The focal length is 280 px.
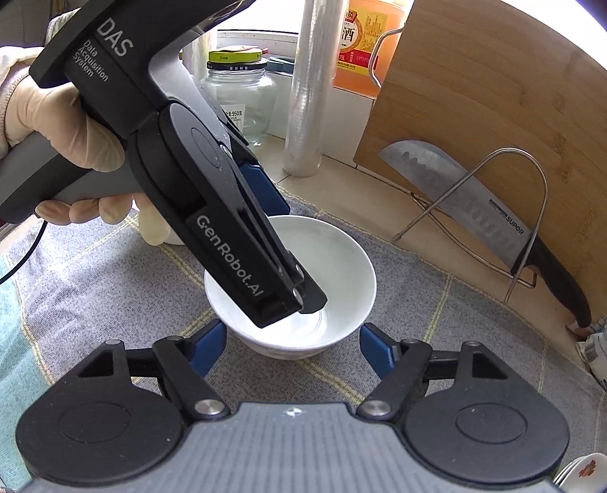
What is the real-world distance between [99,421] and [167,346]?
0.047m

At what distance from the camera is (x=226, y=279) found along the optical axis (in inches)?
3.92

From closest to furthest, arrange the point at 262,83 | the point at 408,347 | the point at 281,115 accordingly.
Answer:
1. the point at 408,347
2. the point at 262,83
3. the point at 281,115

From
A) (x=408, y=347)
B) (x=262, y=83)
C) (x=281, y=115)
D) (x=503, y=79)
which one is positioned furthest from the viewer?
(x=281, y=115)

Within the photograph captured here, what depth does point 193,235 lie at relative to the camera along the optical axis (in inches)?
3.48

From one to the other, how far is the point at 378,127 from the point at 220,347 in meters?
0.254

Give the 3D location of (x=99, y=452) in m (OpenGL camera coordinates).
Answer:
(-0.035, -0.035, -0.032)

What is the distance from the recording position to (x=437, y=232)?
0.309 m

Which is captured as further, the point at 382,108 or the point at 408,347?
the point at 382,108

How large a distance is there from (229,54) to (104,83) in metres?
0.295

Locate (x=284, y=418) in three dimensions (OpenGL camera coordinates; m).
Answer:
(-0.002, -0.032, -0.050)

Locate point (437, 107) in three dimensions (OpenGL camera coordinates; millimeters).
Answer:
(140, 147, -220)

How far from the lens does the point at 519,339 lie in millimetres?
216

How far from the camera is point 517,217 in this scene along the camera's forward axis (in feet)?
0.661

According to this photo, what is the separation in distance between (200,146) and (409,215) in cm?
29.8

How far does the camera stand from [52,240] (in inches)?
9.17

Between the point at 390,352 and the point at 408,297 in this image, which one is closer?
the point at 390,352

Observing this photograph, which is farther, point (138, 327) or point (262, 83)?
point (262, 83)

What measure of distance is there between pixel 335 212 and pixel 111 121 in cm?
26.4

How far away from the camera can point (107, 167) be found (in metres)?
0.097

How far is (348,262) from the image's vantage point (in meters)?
0.187

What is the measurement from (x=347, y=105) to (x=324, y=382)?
13.32 inches

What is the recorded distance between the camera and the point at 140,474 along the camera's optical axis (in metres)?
0.031
